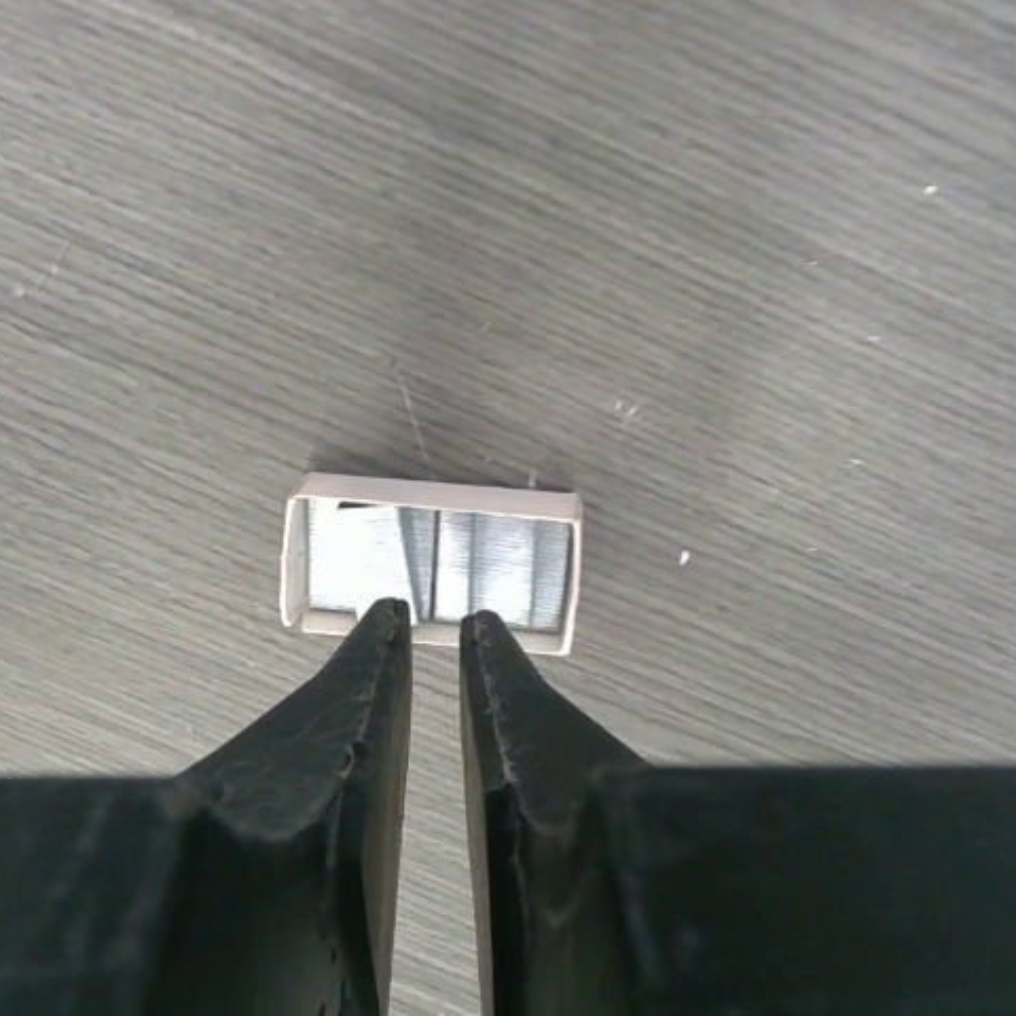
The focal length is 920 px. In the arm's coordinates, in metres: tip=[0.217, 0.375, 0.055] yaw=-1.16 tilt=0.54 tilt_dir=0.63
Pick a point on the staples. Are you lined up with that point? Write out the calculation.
Staples: at (445, 559)
Going straight down, the gripper lands at: (457, 553)
Offset right in the picture: about -0.002 m
Offset up in the picture: about -0.002 m
Picture right, in the arm's axes = (cos(yaw), sin(yaw)) = (cos(-1.16), sin(-1.16)) = (0.399, -0.917)
Picture up, in the arm's axes = (-sin(yaw), cos(yaw)) = (0.917, 0.399)
Move = offset right * picture right + offset up * picture up = -0.002 * (0.399, -0.917) + (-0.002) * (0.917, 0.399) = (-0.003, 0.001) m
Goal = tip + move = (0.217, 0.375) + (-0.003, 0.001) = (0.214, 0.376) m
Distance to move = sqrt((-0.003)^2 + 0.001^2) = 0.003 m
Lined up (within 0.02 m)? 0.003 < 0.02, so yes
